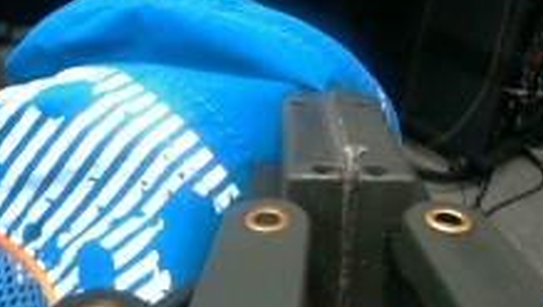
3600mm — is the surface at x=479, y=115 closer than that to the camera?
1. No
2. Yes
2
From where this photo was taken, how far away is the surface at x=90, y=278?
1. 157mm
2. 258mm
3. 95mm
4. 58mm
3
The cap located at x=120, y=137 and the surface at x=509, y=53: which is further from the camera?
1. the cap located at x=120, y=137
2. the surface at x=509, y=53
2
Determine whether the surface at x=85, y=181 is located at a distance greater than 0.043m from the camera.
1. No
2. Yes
2
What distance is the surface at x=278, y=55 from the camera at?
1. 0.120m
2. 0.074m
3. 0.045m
1
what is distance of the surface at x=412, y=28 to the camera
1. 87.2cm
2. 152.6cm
2
